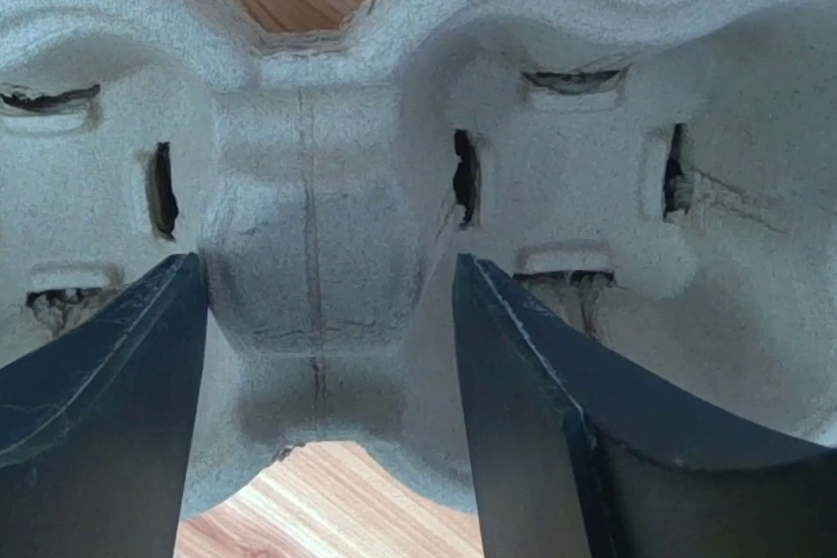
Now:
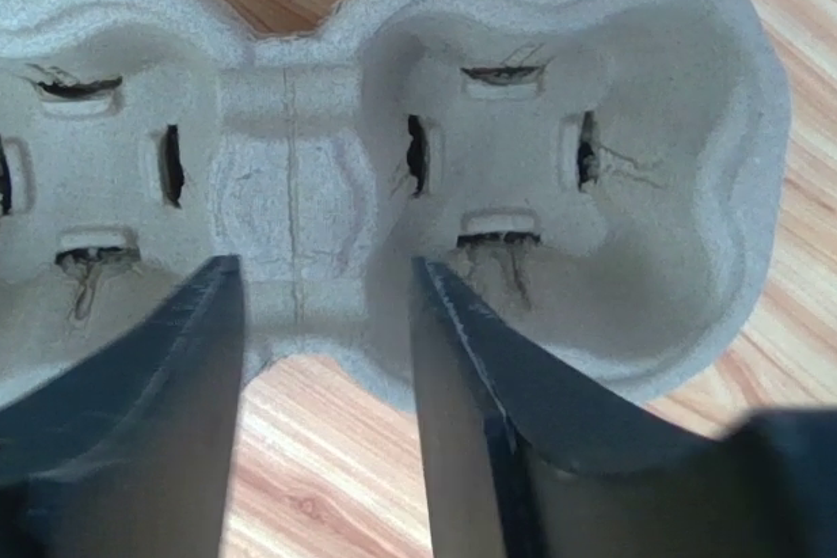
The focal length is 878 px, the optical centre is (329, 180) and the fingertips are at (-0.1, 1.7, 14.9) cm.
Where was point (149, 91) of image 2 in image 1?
[134, 102]
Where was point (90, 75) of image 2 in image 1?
[56, 87]
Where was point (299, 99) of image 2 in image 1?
[319, 126]
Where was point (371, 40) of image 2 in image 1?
[413, 53]
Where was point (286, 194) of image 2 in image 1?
[302, 252]
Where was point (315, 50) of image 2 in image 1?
[340, 69]
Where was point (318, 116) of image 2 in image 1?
[343, 148]
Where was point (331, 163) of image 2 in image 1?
[361, 214]
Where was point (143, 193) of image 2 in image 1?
[129, 224]
